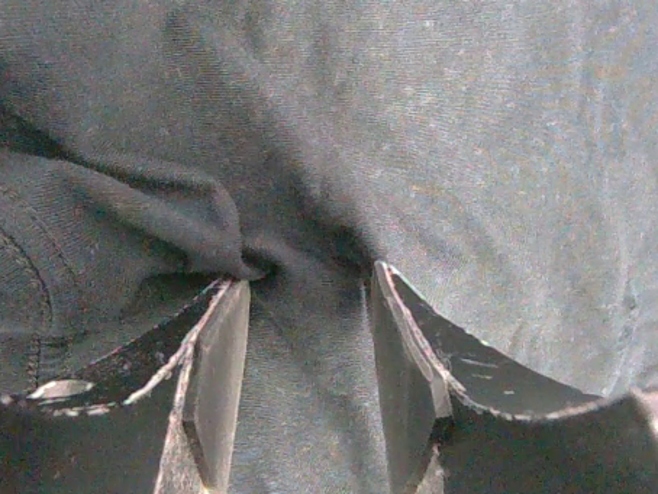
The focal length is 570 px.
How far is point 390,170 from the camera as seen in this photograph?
6.51 inches

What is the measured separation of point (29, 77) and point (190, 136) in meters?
0.037

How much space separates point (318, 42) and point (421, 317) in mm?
79

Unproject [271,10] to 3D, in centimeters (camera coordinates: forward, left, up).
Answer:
(13.5, 1.4, 5.8)

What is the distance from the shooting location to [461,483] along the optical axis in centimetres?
6.4

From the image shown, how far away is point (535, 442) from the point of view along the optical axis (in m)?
0.047

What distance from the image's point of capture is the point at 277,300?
0.520 ft

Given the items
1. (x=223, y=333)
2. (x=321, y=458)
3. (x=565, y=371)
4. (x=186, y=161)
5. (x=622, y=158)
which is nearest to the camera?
(x=223, y=333)

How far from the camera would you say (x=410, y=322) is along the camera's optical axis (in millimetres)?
105

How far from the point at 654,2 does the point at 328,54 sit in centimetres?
14.4

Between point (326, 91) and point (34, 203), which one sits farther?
point (326, 91)

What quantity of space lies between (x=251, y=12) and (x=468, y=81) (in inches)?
2.91

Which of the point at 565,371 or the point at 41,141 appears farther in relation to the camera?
the point at 565,371

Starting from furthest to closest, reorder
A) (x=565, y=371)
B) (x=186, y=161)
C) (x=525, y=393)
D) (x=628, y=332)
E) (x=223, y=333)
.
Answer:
(x=628, y=332) > (x=565, y=371) > (x=186, y=161) > (x=223, y=333) > (x=525, y=393)

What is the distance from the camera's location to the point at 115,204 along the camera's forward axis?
0.128 metres

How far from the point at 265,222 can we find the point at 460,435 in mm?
96

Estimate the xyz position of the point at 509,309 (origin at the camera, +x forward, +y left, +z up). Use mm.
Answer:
(213, -66, -23)

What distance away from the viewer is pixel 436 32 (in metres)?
0.162

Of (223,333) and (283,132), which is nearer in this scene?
(223,333)

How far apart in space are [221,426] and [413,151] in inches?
3.81

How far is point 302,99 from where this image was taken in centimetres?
14.6

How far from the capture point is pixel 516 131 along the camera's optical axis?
0.624 feet

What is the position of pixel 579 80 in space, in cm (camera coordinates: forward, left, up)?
(20.0, -8.9, 5.9)
